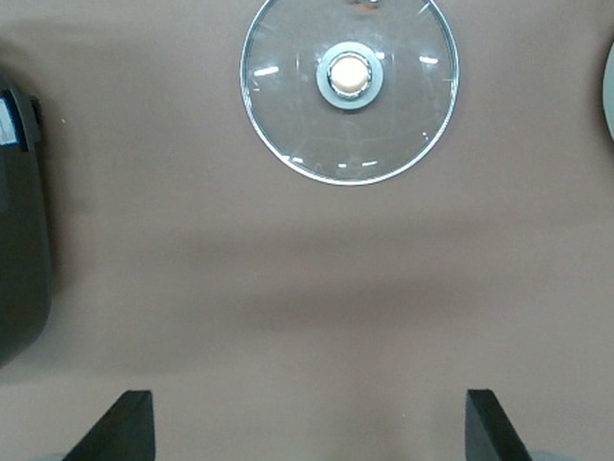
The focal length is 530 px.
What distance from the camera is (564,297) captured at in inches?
24.52

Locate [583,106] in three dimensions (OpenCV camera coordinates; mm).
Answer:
(311, -139, 566)

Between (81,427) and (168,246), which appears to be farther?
(81,427)

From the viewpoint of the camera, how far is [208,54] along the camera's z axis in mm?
579

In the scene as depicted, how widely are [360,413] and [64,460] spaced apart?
0.60m

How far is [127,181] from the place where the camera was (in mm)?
621

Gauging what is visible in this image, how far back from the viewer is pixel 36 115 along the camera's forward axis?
0.60m

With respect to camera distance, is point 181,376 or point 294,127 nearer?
point 294,127

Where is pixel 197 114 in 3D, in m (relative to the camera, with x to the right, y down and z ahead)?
(-0.121, -0.130, 0.596)

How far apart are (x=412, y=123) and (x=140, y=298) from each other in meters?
0.38

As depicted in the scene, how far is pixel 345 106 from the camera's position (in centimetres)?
56.9

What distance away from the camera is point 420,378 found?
0.66m

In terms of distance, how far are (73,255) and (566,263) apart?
58.6 cm

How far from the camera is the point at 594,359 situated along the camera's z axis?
0.64 meters

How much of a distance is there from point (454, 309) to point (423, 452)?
0.20 meters

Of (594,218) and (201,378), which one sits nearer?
(594,218)

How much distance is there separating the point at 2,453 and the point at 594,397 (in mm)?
759

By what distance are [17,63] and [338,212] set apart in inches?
15.43

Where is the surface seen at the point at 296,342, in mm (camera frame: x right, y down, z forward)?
(-12, 136, 658)

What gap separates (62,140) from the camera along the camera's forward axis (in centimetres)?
61.3

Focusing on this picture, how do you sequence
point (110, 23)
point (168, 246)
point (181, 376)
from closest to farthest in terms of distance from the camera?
point (110, 23) → point (168, 246) → point (181, 376)

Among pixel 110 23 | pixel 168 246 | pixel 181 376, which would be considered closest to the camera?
pixel 110 23

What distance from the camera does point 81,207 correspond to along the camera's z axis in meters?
0.63
